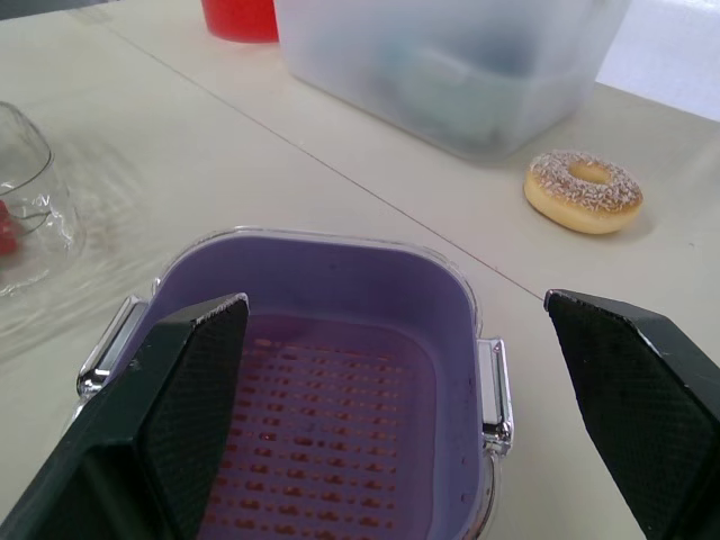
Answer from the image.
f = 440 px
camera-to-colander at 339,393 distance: 23.0 centimetres
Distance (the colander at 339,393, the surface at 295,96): 37.9 centimetres
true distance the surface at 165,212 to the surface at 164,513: 32.2 centimetres
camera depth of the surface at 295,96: 49.7 centimetres
